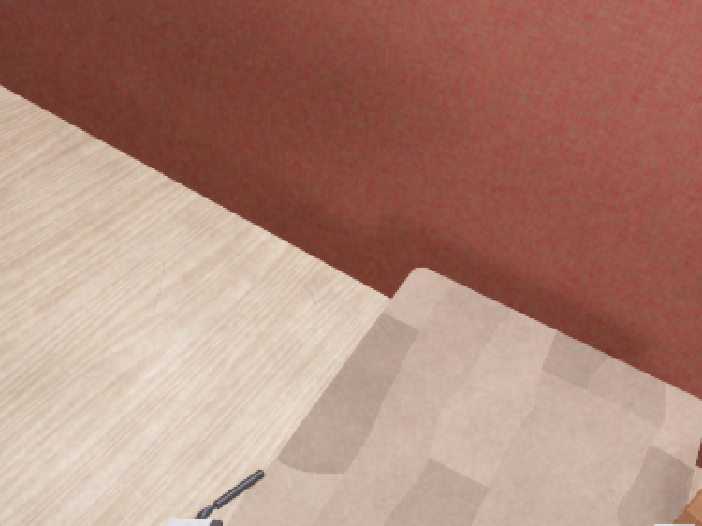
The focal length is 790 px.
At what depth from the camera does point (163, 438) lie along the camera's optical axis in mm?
474

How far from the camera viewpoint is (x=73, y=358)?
1.661 ft

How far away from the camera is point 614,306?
0.744m

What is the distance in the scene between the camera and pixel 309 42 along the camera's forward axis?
0.770 meters

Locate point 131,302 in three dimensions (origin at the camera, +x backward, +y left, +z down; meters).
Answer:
(-0.544, 0.143, 0.026)

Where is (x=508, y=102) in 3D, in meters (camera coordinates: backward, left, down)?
(-0.685, -0.139, -0.143)

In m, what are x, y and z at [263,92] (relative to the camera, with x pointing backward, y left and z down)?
(-0.841, 0.090, -0.178)

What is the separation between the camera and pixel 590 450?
504 millimetres

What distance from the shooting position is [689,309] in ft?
2.293

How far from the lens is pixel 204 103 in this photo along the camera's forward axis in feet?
2.949

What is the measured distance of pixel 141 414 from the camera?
0.484 metres

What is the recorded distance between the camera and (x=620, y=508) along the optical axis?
476mm
